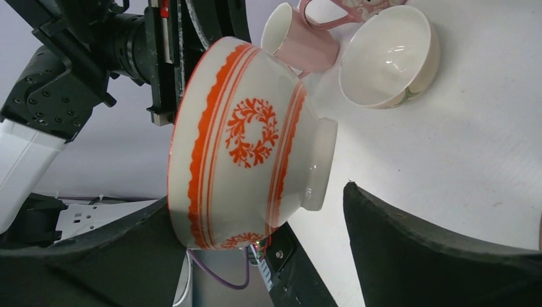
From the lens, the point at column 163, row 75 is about 7.8 inches away.
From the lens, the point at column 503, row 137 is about 10.0 inches away.
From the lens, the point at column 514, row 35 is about 10.3 inches away.
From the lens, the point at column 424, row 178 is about 12.1 inches away.
